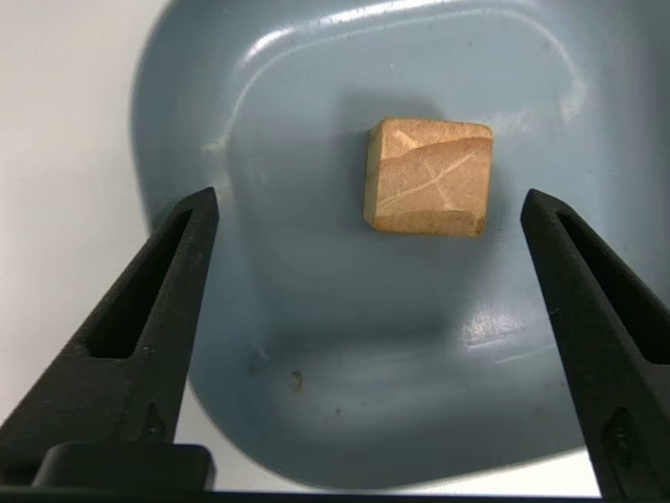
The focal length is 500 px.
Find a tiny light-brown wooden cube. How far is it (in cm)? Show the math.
Pixel: (429, 176)
Endpoints: (423, 233), (432, 120)
Apparent span = sqrt((432 - 423)^2 + (233 - 120)^2) = 113 px
Physical span: about 2.6 cm
Depth = focal length * physical span / apparent span = 500 * 2.6 / 113 = 11.5 cm
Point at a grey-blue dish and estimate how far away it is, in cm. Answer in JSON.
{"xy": [636, 102], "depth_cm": 13.4}
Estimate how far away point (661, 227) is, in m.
0.137
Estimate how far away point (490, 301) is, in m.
0.145
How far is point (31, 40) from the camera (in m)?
0.139
